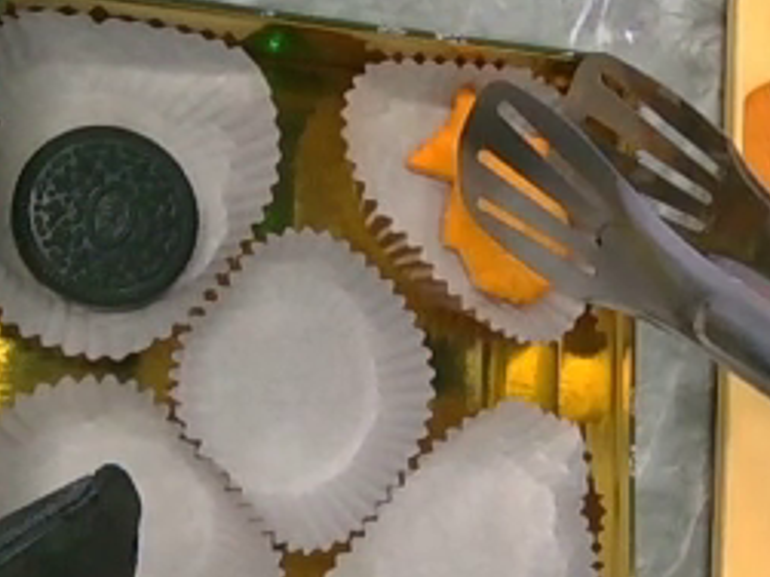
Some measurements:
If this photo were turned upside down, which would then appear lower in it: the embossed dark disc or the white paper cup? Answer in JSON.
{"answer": "the white paper cup"}
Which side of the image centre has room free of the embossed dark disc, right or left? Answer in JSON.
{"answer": "right"}
